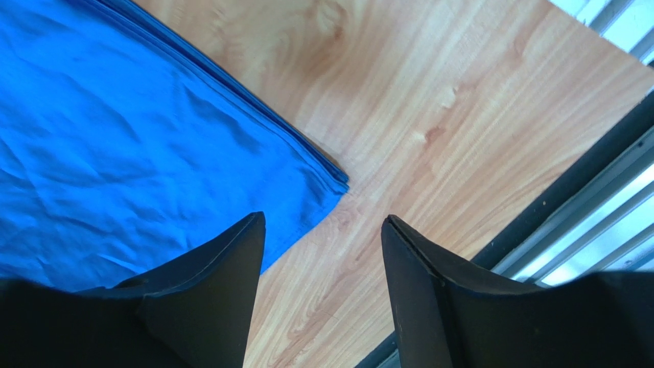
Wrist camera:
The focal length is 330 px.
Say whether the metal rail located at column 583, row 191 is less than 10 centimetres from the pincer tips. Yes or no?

no

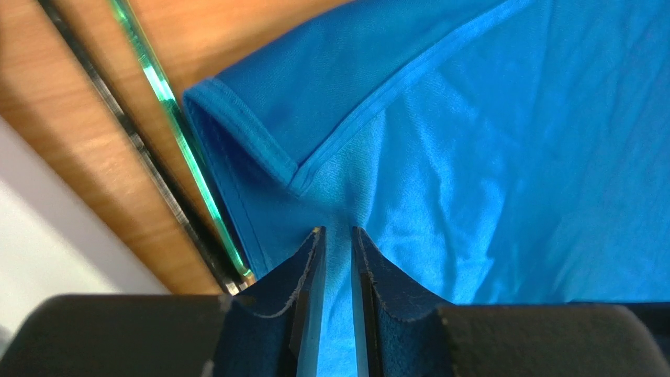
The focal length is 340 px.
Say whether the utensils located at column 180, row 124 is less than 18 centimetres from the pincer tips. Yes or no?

yes

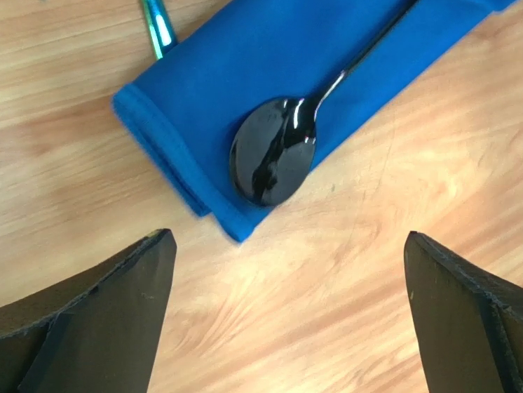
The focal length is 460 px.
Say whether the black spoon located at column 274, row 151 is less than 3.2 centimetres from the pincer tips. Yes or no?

no

